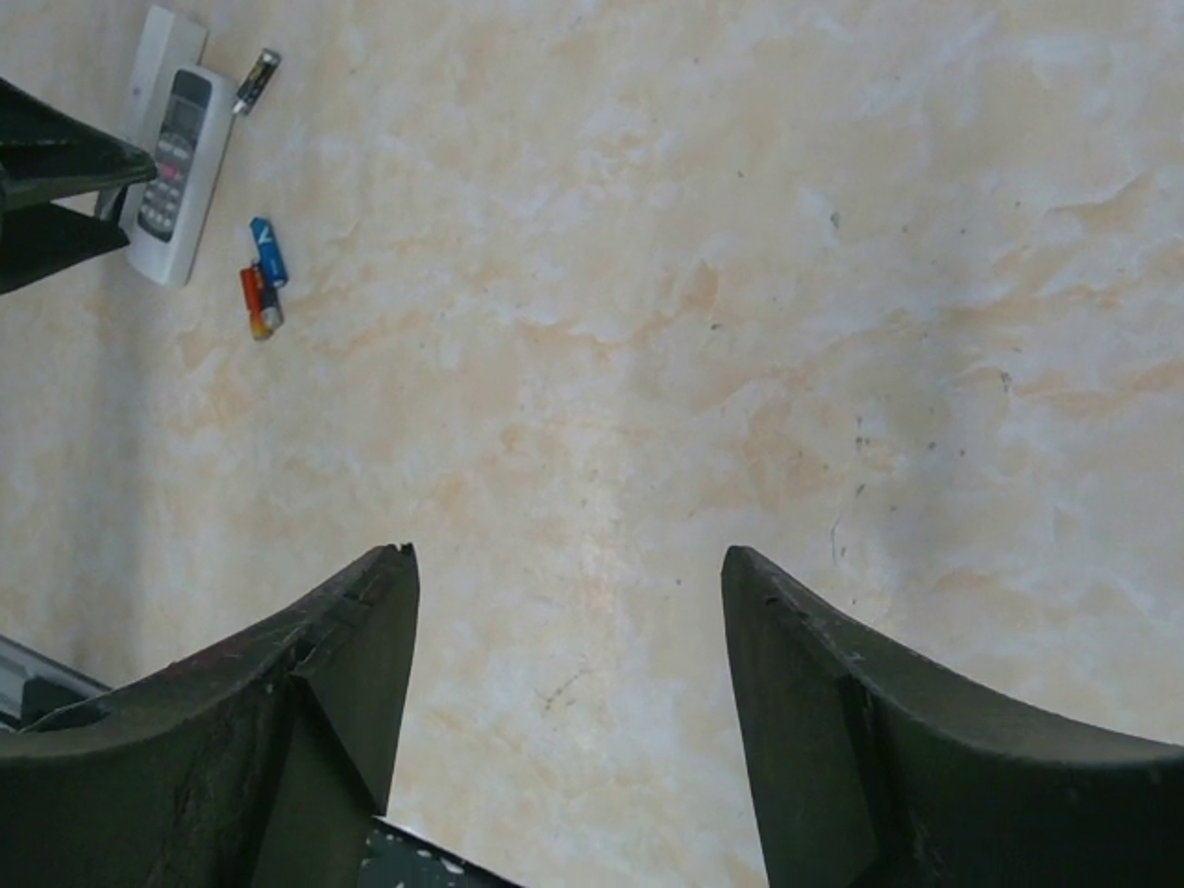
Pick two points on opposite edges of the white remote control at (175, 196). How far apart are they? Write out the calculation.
Physical size ≈ 13.2 cm
Endpoints: (153, 277), (210, 70)
Size in the image = √((210 - 153)² + (277 - 70)²) = 215 px
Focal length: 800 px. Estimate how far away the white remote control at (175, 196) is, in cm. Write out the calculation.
Distance = focal length · physical size / size in the image = 800 · 13.2 / 215 = 49.1 cm
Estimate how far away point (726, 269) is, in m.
0.321
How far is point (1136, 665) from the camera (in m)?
0.248
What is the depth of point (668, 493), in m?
0.333
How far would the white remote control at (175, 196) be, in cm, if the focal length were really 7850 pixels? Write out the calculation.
Distance = focal length · physical size / size in the image = 7850 · 13.2 / 215 = 482.0 cm
